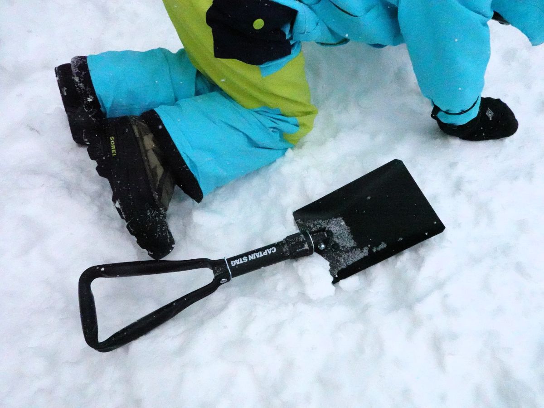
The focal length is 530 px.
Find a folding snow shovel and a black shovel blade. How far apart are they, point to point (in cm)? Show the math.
Folding snow shovel: at (323, 230), depth ≈ 87.7 cm
Black shovel blade: at (370, 220), depth ≈ 88.1 cm
Gap in the image plane ≈ 7.9 cm
Depth gap = 88.1 - 87.7 = 0.4 cm
Distance = √(gap in the image plane² + depth gap²) = √(7.9² + 0.4²) = 7.9 cm
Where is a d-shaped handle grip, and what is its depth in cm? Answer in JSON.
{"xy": [153, 316], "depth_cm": 76.4}
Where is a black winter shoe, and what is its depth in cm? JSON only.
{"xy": [136, 182], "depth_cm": 83.1}
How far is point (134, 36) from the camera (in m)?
1.215
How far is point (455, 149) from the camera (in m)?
0.947
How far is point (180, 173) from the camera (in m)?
0.882
